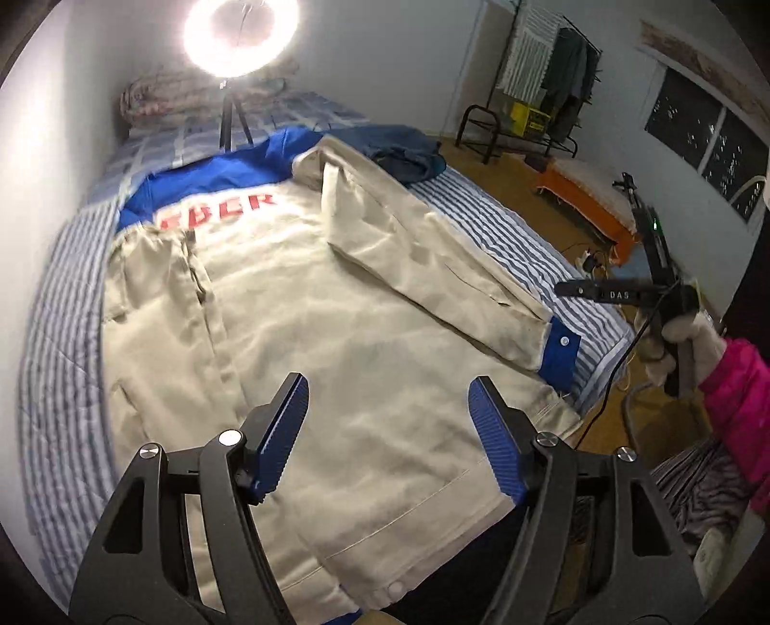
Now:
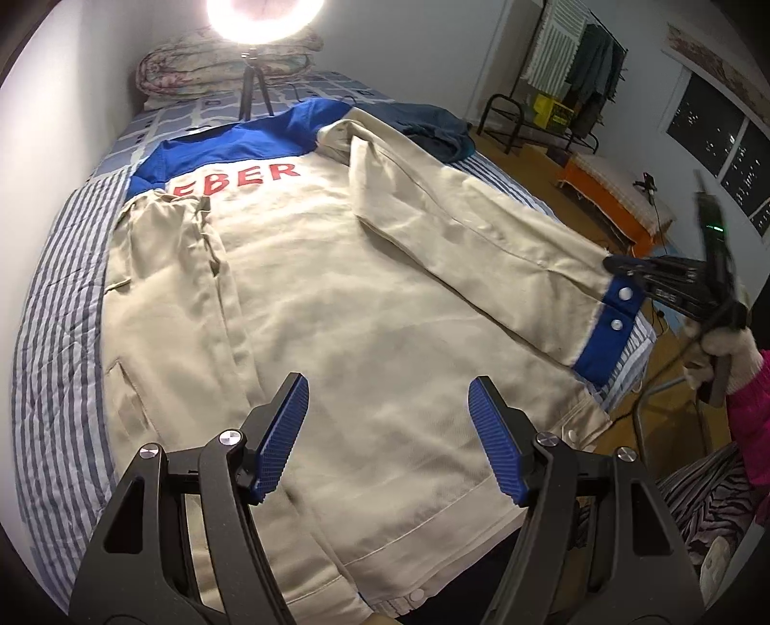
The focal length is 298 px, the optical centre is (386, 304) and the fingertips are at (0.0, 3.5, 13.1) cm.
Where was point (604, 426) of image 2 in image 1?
[575, 425]
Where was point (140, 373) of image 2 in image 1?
[139, 394]
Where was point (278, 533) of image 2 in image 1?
[264, 530]
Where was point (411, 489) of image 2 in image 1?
[384, 489]
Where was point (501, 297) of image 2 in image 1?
[465, 309]
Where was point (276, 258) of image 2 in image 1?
[258, 285]
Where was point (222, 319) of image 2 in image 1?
[210, 344]
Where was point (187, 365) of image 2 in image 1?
[180, 385]
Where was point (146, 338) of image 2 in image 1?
[143, 362]
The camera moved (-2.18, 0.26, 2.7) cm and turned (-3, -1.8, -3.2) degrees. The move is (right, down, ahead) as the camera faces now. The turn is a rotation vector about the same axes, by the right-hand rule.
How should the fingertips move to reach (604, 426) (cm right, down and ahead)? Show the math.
In image 1: (575, 425)
Lens distortion: too large to triangulate
Estimated depth ~ 23.1 cm
Right of the camera ~ 23.0 cm
Down from the camera ~ 12.9 cm
From the fingertips = (right, down, depth) - fingertips = (23.0, 12.9, 23.1) - (0.0, 3.5, 13.1) = (23.0, 9.4, 10.0) cm
Between the fingers? no
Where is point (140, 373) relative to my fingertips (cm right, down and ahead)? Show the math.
In image 1: (139, 394)
Lens distortion: too large to triangulate
Estimated depth ~ 17.1 cm
Right of the camera ~ -19.5 cm
Down from the camera ~ 5.5 cm
From the fingertips = (right, down, depth) - fingertips = (-19.5, 5.5, 17.1) - (0.0, 3.5, 13.1) = (-19.5, 2.0, 4.0) cm
Between the fingers? no
